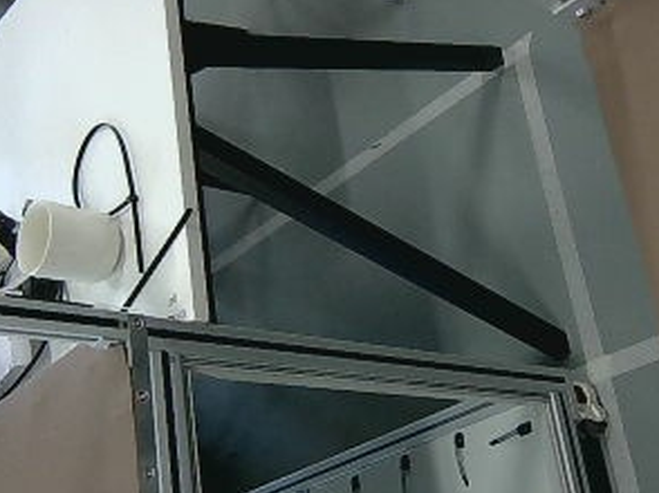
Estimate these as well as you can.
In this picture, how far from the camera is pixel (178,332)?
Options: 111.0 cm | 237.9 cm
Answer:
111.0 cm
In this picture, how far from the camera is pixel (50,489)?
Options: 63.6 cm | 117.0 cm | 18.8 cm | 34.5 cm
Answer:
117.0 cm
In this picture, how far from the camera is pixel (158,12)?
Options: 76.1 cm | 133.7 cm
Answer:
133.7 cm
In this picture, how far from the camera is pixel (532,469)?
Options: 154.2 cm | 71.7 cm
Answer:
154.2 cm
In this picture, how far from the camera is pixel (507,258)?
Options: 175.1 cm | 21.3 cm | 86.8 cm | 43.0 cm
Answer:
175.1 cm
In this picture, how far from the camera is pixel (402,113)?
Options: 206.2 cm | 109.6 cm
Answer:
206.2 cm
